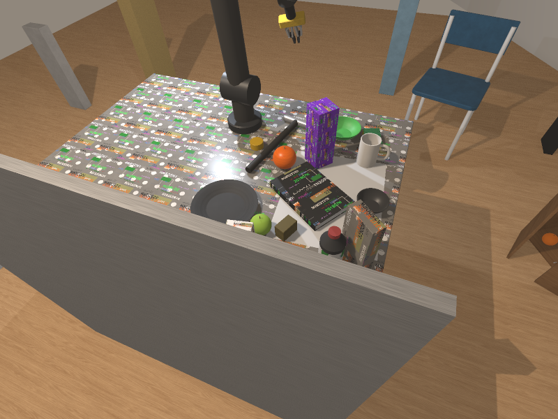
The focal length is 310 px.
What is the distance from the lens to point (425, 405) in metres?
1.40

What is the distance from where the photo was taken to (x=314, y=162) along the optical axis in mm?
1052

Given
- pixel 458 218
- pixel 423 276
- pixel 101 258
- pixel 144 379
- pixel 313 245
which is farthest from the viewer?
pixel 458 218

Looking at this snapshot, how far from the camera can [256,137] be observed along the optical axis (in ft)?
3.78

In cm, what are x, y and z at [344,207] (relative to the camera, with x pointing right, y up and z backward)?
(19.4, 0.7, -93.2)

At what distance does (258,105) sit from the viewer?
133.2 cm

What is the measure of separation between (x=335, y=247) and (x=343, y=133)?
1.936 ft

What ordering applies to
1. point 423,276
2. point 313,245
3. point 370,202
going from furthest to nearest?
1. point 423,276
2. point 370,202
3. point 313,245

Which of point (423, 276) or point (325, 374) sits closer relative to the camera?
point (325, 374)

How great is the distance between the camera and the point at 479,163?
2376 mm

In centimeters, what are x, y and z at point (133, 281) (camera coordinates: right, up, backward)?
(-27.0, -13.3, -58.1)

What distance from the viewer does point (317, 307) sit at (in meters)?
0.36

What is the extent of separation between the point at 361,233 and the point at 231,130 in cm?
72.6

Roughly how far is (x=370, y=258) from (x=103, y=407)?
1.46 m

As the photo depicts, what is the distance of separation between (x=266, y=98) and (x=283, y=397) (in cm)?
112.7

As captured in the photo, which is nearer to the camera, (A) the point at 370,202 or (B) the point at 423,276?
(A) the point at 370,202

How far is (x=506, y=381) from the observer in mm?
1451

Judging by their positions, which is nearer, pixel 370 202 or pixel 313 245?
pixel 313 245

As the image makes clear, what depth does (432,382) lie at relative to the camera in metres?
1.46

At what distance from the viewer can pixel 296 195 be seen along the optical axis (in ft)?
3.18

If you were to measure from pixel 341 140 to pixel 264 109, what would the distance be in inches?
14.69

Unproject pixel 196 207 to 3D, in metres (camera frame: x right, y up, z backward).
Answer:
(-0.253, 0.005, -0.960)

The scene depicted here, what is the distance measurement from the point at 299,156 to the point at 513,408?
4.798ft
